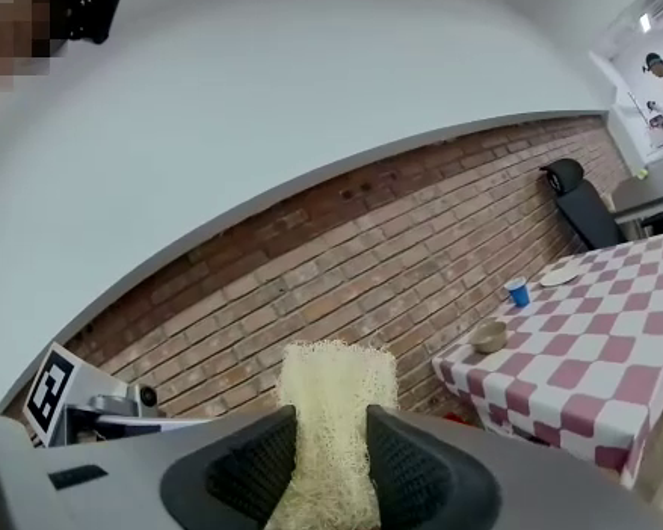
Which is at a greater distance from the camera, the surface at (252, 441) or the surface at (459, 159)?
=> The surface at (459, 159).
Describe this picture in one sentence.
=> A gripper holds a pale, fibrous pad in front of a brick wall, with a checkered table holding a blue cup, a bowl and a white dish to the right.
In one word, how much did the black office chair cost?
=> Unknown
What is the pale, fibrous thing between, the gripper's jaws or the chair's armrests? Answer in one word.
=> Jaws
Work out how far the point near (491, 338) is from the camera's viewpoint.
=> Roughly 20 inches.
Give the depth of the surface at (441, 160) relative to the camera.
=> Roughly 34 inches.
